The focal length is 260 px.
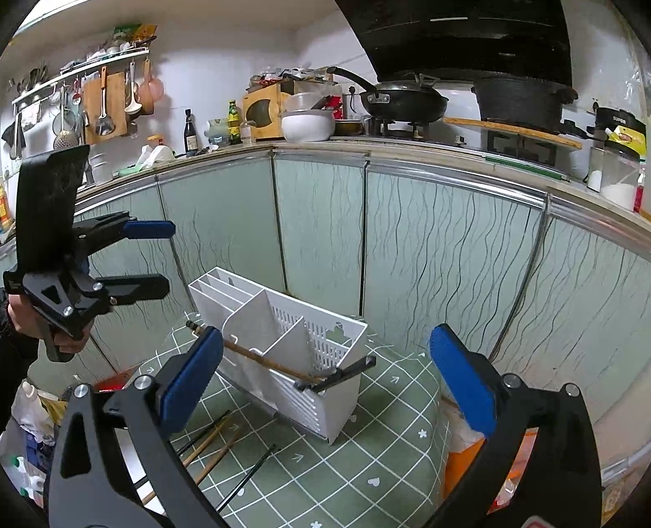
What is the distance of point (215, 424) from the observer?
309mm

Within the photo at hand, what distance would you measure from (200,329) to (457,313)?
57.8 cm

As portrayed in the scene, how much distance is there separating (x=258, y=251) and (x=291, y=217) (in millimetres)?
210

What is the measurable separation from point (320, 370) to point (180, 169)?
2.455 ft

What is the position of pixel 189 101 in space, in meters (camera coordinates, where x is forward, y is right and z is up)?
(1.015, -0.723, 0.860)

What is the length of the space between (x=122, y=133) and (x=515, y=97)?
148.2 centimetres

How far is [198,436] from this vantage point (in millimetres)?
284

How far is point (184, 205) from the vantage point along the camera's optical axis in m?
0.756

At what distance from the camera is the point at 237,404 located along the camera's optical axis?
13.68 inches

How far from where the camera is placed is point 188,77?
939 millimetres

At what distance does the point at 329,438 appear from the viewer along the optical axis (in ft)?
0.906

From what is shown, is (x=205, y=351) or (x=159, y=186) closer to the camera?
(x=205, y=351)

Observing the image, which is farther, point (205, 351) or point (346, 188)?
point (346, 188)

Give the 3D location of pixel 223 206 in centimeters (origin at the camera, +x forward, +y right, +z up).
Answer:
(86.0, -36.8, 20.8)

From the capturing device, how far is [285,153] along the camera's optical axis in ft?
2.793

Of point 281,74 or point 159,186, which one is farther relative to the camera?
point 281,74

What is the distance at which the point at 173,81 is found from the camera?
2.949 ft

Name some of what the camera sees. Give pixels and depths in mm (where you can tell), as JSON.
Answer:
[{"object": "pot", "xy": [518, 101]}, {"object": "brown wooden stick", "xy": [260, 358], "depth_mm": 228}, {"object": "green checked mat", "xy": [369, 463], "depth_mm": 263}, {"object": "black handle", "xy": [352, 367], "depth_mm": 148}, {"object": "white utensil caddy", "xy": [327, 342], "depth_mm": 294}, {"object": "orange bag", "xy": [465, 463]}]
